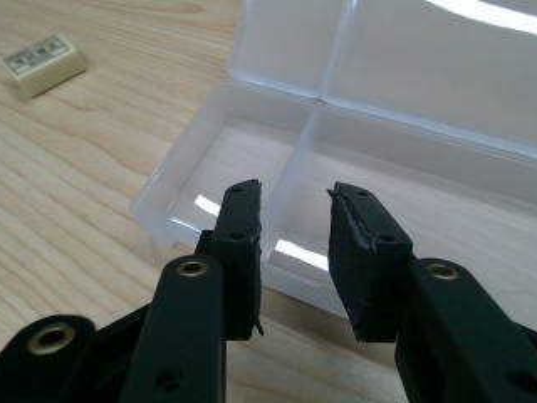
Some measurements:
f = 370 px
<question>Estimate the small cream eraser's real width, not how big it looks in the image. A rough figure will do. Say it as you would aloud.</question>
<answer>three centimetres</answer>
